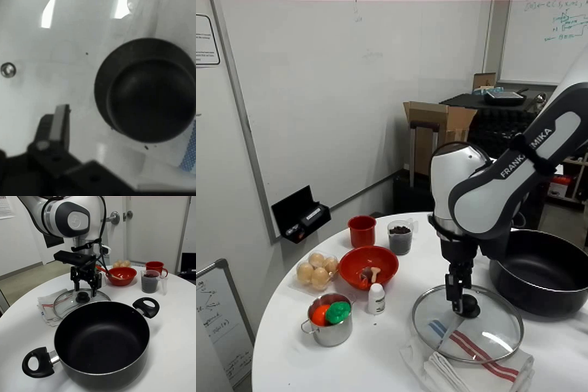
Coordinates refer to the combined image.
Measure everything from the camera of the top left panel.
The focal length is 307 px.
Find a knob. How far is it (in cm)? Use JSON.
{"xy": [154, 98], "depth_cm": 16.0}
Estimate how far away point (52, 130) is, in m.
0.13
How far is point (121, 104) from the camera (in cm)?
16.2
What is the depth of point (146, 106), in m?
0.16
